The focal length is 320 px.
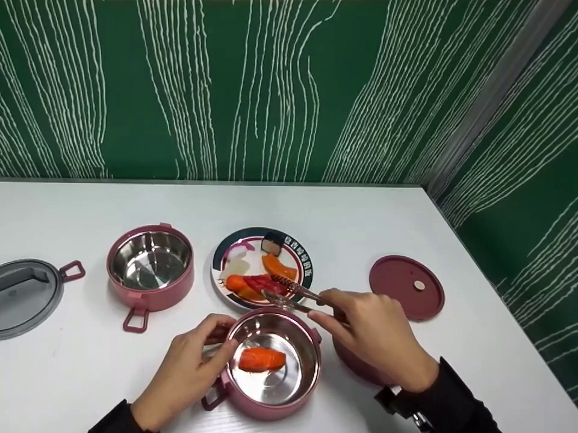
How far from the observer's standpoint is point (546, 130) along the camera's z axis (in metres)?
0.69

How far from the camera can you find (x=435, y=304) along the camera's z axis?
0.65 meters

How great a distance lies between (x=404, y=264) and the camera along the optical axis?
0.70m

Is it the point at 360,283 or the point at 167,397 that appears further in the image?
the point at 360,283

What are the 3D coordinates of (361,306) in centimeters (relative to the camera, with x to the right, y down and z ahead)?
(9.1, 11.5, 41.5)

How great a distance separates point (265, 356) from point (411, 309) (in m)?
0.31

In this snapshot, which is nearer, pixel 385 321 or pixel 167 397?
pixel 167 397

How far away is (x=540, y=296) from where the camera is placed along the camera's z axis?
69.2 cm

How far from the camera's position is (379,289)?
0.66 m

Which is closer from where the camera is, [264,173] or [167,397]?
[167,397]

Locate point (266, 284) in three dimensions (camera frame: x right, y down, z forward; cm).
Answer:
(-3.5, 10.5, 48.6)

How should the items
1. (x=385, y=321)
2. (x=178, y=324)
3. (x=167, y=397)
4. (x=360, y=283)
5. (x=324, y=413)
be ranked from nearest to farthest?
(x=167, y=397), (x=385, y=321), (x=324, y=413), (x=178, y=324), (x=360, y=283)

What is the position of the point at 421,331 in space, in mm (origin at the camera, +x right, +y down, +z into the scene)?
(237, 208, 600)

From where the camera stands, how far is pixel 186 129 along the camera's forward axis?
70.0 centimetres

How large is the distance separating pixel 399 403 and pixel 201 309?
335 millimetres

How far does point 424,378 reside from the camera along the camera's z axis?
0.38m

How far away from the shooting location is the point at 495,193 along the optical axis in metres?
0.79

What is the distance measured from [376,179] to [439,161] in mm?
170

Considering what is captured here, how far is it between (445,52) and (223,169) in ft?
1.79

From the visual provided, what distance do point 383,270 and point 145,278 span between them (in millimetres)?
478

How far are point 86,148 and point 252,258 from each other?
1.512ft

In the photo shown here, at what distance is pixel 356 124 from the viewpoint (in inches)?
30.60

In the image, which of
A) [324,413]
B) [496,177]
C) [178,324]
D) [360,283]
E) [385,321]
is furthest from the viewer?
[496,177]
